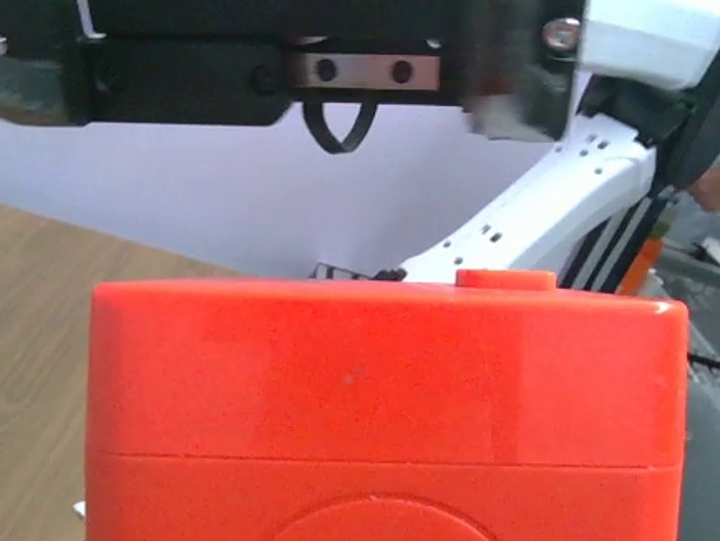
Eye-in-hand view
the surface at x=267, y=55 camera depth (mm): 165
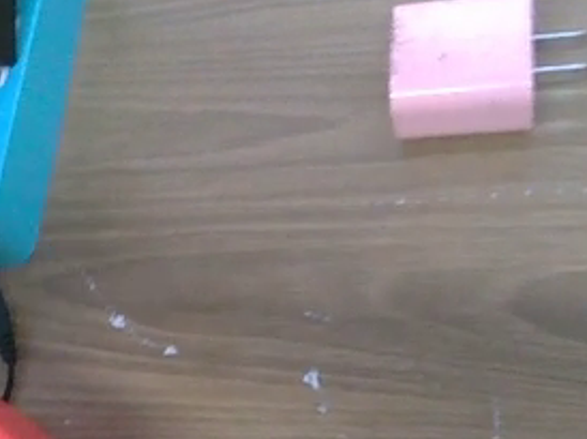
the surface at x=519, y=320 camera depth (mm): 255
